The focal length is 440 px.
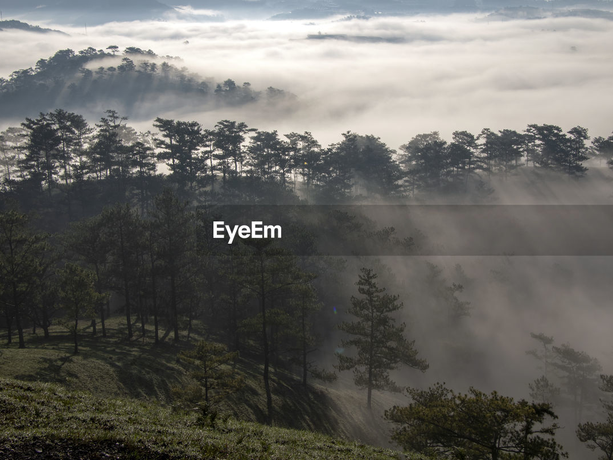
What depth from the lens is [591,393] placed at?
205ft

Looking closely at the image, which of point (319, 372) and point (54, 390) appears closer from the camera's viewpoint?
point (54, 390)

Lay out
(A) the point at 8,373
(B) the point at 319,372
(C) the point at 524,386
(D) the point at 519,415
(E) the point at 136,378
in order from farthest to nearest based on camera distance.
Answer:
(C) the point at 524,386
(B) the point at 319,372
(E) the point at 136,378
(A) the point at 8,373
(D) the point at 519,415

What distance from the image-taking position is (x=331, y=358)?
66.7m

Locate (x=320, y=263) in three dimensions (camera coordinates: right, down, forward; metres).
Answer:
(2.51, 5.90, 77.19)

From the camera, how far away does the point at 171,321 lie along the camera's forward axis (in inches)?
1859

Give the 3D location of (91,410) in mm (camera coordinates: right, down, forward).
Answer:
(-10000, 8434, 20429)

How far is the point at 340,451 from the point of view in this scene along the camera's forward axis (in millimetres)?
21466

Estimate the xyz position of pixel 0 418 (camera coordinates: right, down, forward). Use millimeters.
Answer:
(-12274, 7588, 17597)

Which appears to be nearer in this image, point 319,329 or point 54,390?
point 54,390

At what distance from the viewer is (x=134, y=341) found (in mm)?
45428

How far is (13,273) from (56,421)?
2520cm

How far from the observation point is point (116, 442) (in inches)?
652

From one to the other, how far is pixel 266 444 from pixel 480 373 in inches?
2411

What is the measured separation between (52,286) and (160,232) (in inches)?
493

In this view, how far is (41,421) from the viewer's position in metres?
17.8

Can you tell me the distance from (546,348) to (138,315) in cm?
5636

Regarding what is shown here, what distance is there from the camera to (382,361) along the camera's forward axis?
151ft

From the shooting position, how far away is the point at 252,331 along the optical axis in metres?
41.8

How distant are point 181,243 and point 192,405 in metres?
22.0

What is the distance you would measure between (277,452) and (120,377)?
20.4 metres

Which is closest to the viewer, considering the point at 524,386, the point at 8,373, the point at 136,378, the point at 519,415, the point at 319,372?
the point at 519,415

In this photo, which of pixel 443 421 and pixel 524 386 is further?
pixel 524 386
